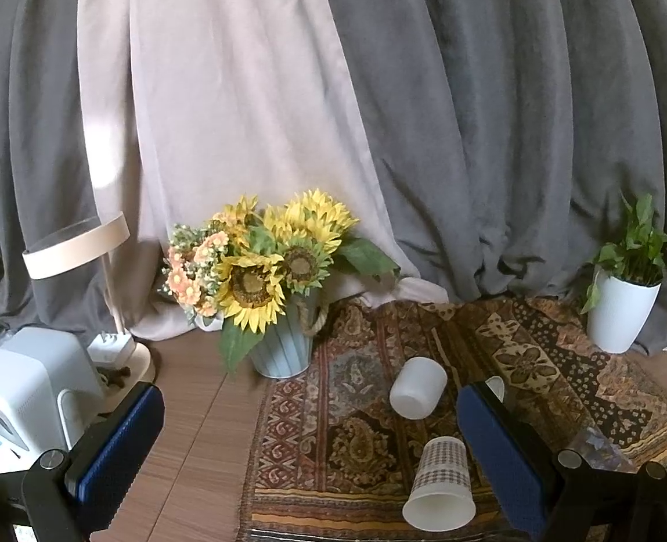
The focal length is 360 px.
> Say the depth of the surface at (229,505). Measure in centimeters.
Around 33.2 cm
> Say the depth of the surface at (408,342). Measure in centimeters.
Around 60.7 cm
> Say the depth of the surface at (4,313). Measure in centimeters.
Around 65.1 cm
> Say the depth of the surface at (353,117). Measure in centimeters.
Around 56.3 cm
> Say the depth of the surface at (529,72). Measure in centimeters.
Around 43.3 cm
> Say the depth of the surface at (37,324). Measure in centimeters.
Around 67.0 cm
